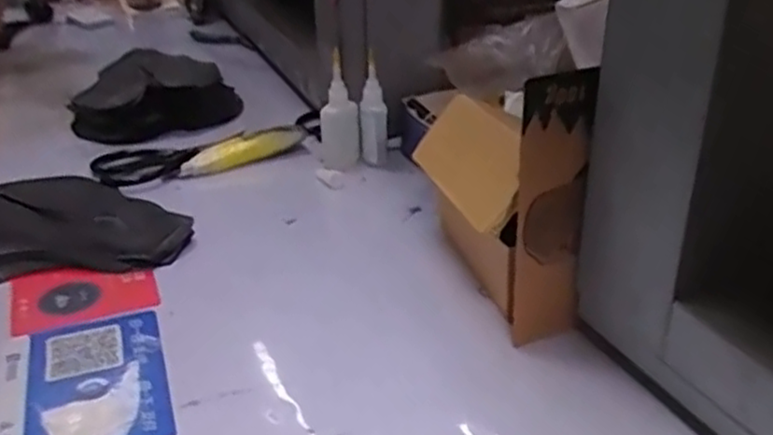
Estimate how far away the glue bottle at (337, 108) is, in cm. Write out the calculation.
Edges: (336, 46), (340, 170)
Real size ≈ 14.4 cm
Size in the image = √((340 - 336)² + (170 - 46)²) = 124 px
Focal length ≈ 740 px
Distance = focal length × real size / size in the image = 740 × 14.4 / 124 = 85.9 cm
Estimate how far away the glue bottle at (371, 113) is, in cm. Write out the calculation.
Edges: (372, 49), (371, 165)
Real size ≈ 13.7 cm
Size in the image = √((372 - 371)² + (165 - 49)²) = 116 px
Distance = focal length × real size / size in the image = 740 × 13.7 / 116 = 87.4 cm
